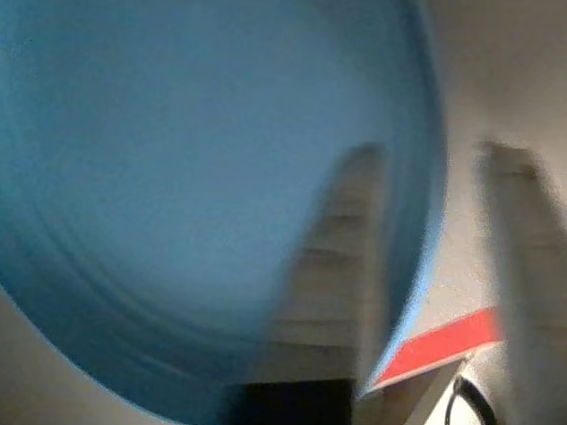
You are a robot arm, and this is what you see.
I need to know: is the point at (116, 415) over 0.19 m from the camera? Yes or no? yes
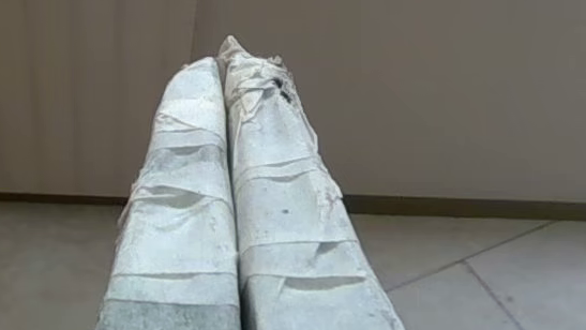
I need to know: is the point at (489, 39) over 0.6 m from the camera? Yes or no? yes
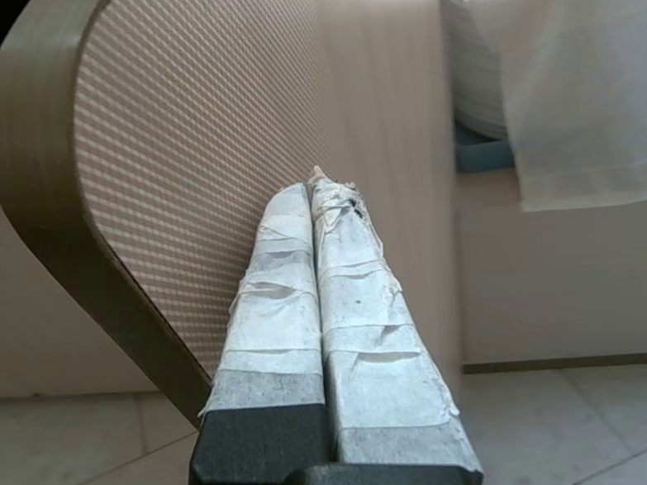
I need to know: is the point at (511, 246) over 0.4 m from the camera? Yes or no? yes
